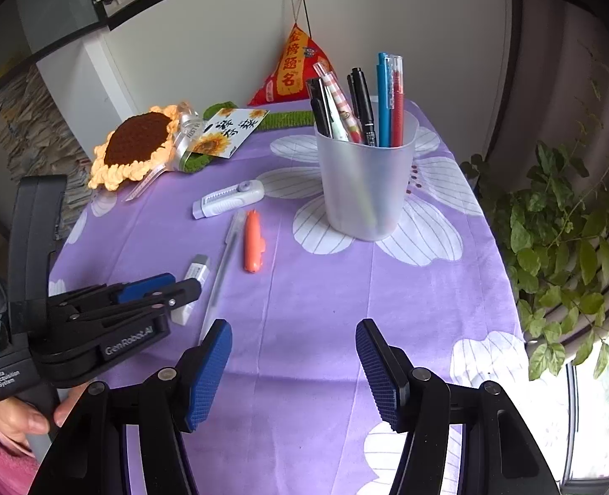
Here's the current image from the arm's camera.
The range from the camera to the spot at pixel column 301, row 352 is 169 mm.
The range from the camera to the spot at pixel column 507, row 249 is 388 mm.
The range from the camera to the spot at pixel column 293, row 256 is 218 mm.
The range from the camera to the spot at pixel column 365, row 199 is 180 mm.
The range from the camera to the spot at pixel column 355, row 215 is 198 mm.
